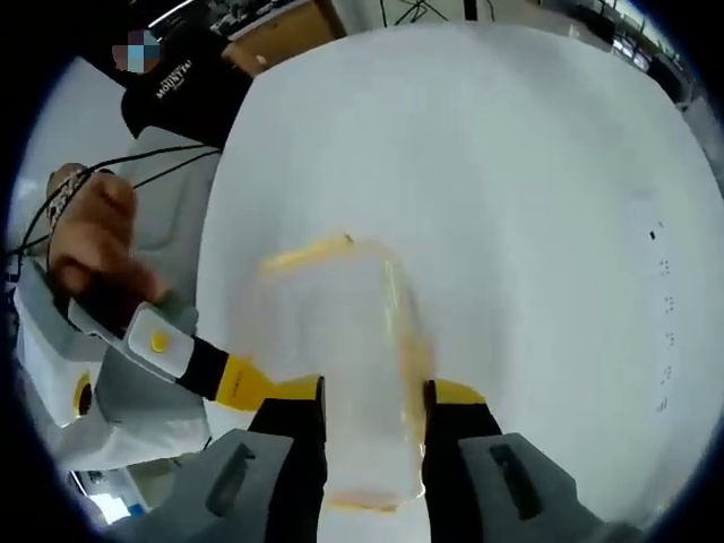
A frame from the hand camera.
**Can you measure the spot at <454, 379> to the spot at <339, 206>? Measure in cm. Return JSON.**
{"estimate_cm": 18.7}

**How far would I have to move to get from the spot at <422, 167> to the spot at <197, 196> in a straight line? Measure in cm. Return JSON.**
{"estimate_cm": 33.9}

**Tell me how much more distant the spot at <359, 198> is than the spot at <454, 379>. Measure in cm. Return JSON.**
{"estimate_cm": 5.1}

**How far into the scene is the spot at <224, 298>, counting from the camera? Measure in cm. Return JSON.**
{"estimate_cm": 25.3}

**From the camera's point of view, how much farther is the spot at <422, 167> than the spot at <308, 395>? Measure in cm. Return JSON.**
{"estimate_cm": 12.4}

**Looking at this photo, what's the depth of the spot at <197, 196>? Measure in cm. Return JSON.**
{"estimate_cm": 29.6}

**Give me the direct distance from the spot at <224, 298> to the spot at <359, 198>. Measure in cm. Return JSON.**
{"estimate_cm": 19.8}

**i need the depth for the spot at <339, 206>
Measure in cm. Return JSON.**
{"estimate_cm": 22.6}

